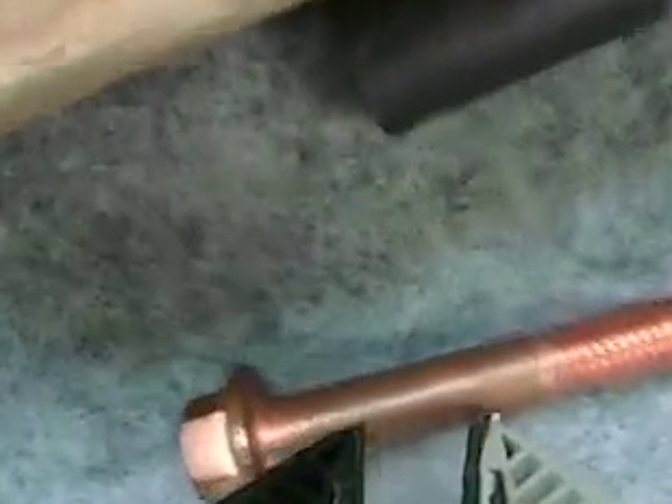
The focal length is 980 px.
Give me the range from the camera to the bolt at (481, 381). In cm, please. Number only.

12.6

Tell me the distance from the camera to the spot at (264, 235). In cm, please. Number only.

12.8

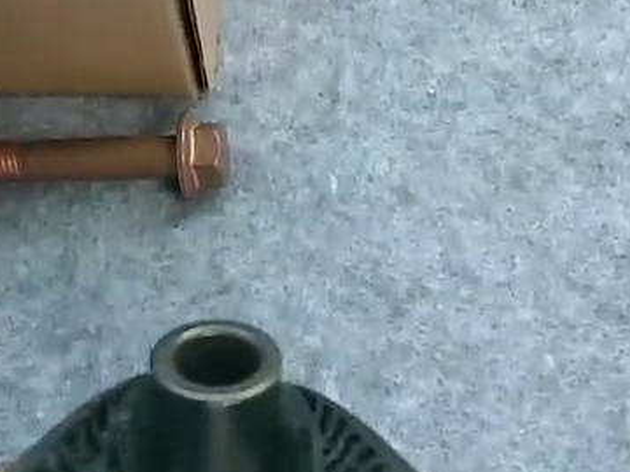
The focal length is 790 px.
Give me the range from the camera to the spot at (389, 460). In cm, please. Number only.

10.5

Tell me the distance from the camera to the spot at (238, 444). In cm, please. Number only.

10.9

